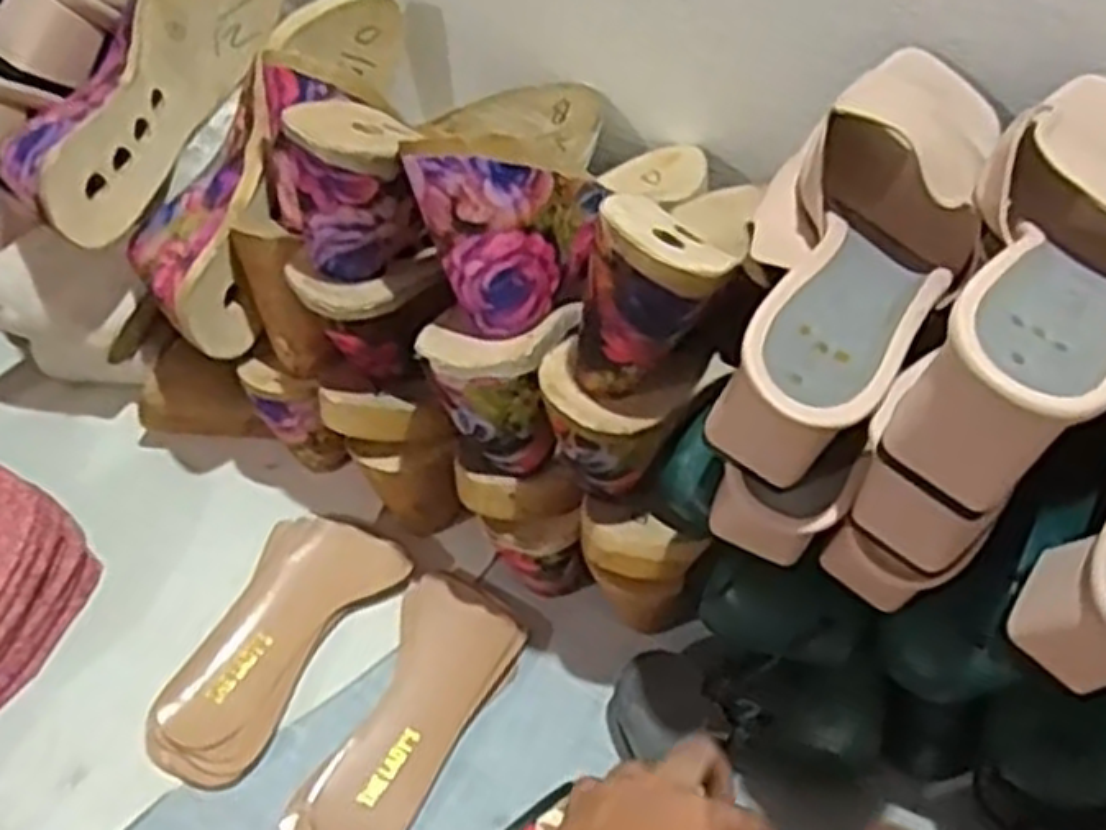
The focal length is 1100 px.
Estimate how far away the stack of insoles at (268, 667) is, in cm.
61.2
